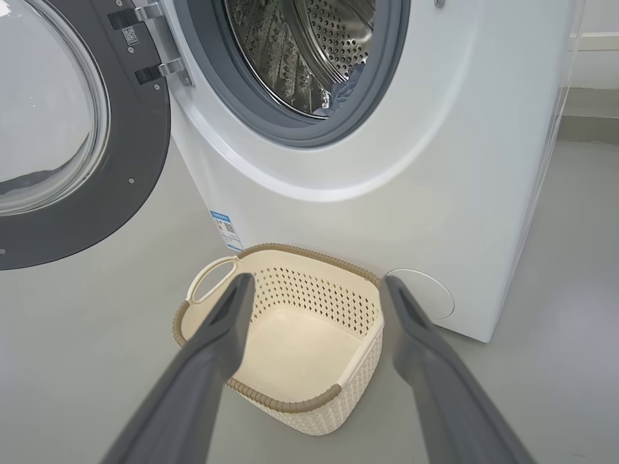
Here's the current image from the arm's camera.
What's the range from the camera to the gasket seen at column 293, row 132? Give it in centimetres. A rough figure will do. The range from the camera to the gasket seen at column 293, row 132 is 42 centimetres.
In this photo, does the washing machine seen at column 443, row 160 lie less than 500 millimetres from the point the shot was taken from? yes
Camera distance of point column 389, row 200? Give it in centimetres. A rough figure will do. The range from the camera to point column 389, row 200 is 37 centimetres.
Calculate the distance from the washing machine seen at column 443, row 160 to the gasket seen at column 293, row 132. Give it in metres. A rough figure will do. A string stretched from the washing machine seen at column 443, row 160 to the gasket seen at column 293, row 132 would measure 0.20 metres.
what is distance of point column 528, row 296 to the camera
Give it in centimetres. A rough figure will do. Along the camera's viewing axis, point column 528, row 296 is 50 centimetres out.
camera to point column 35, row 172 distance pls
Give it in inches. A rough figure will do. The camera sees point column 35, row 172 at a depth of 15 inches.
